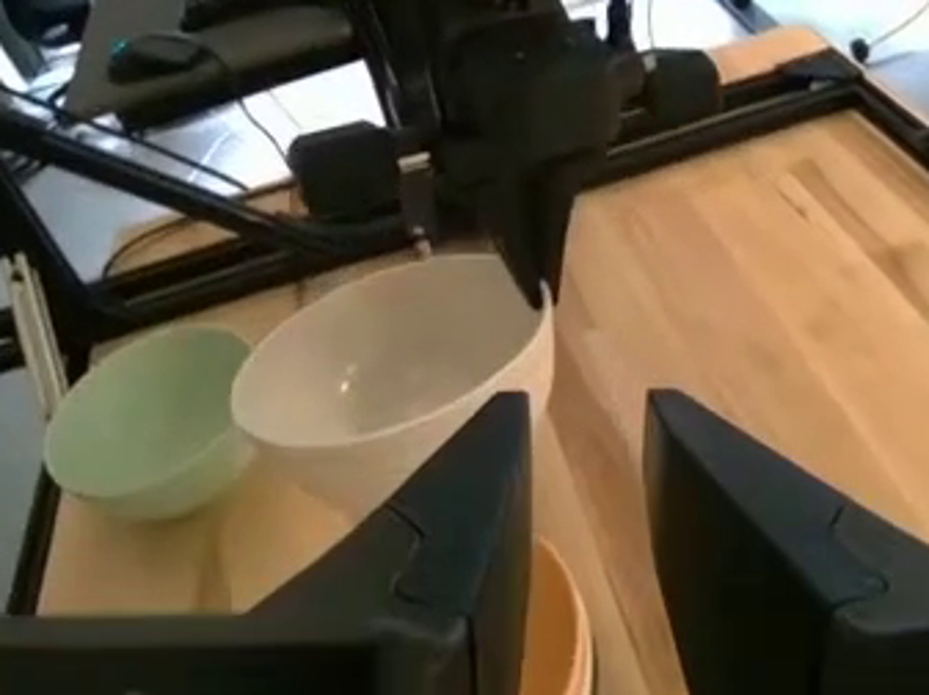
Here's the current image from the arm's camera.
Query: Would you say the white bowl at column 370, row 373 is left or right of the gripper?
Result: left
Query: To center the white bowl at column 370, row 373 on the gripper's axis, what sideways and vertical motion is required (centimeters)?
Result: 8.3 centimeters to the left; 15.2 centimeters down
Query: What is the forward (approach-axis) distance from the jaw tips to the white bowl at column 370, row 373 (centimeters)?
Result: 31.7 centimeters
